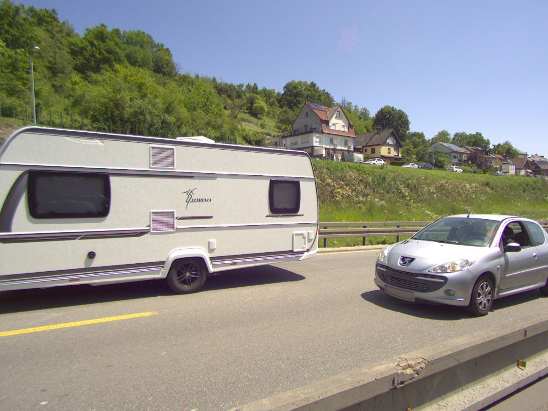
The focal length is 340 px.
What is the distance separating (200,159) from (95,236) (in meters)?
1.99

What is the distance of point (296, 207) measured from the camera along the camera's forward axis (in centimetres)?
681

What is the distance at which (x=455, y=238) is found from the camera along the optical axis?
6.10 metres

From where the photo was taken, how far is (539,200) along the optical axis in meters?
57.1

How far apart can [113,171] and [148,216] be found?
32.5 inches

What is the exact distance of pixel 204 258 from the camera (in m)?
5.85

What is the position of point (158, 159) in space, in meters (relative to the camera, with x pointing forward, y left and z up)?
(5.39, 1.86, 0.71)

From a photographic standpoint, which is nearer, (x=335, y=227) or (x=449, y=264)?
(x=449, y=264)

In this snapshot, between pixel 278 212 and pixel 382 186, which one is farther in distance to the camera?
pixel 382 186

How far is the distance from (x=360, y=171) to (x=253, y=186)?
99.3ft

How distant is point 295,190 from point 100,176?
3.50 metres

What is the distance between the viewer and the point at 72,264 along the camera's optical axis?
4782 mm

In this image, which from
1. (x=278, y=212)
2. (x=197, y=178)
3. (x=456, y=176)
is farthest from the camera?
(x=456, y=176)

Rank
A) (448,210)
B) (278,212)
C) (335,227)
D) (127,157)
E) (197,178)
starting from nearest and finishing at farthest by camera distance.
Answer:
(127,157) → (197,178) → (278,212) → (335,227) → (448,210)

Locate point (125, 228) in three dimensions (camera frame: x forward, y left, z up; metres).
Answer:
(5.17, 2.28, -0.35)

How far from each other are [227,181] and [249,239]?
1.11 meters

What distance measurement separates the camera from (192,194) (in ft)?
18.8

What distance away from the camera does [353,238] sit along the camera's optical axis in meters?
14.1

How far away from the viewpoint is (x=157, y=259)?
5430 mm

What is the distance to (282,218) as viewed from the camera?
21.7ft

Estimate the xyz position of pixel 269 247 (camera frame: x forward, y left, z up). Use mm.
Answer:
(6514, 94, -774)

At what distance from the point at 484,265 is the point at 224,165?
14.7 ft

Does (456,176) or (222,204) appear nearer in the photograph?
(222,204)
